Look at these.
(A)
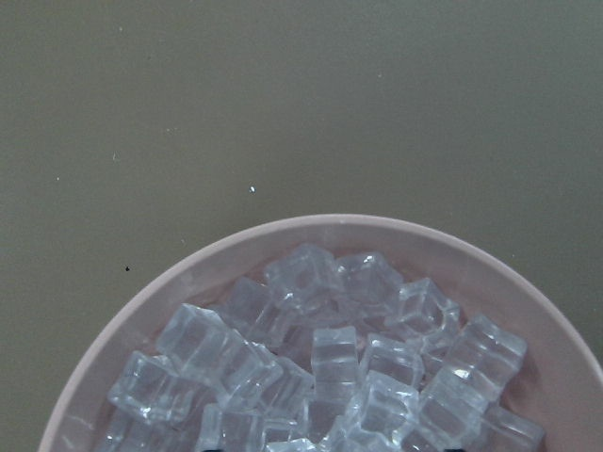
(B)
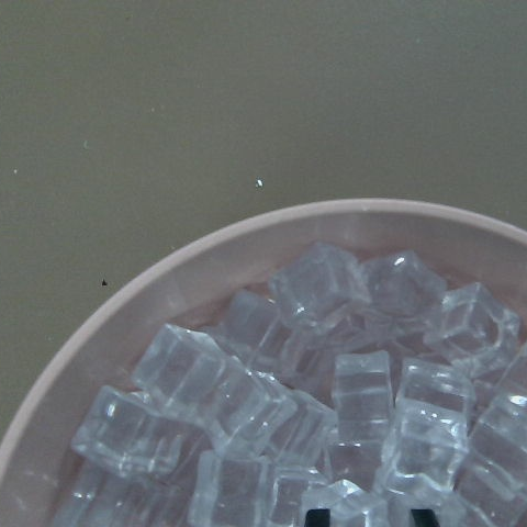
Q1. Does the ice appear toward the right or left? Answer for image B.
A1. Right.

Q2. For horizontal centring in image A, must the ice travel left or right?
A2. Right.

